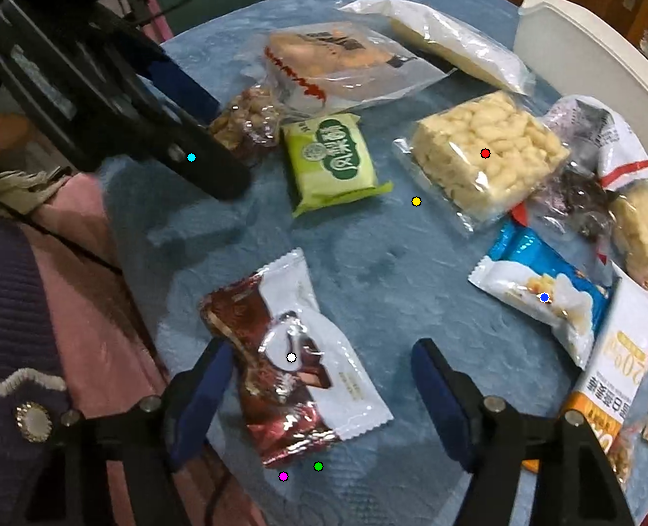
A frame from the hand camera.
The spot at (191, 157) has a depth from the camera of 3.9 inches.
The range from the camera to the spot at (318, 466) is 4.2 inches.
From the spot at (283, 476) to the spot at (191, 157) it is 5.3 inches.
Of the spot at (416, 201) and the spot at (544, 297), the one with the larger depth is the spot at (416, 201).
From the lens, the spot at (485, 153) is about 5.2 inches away.
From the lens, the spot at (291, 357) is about 4.5 inches away.
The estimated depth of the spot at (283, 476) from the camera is 4.2 inches.
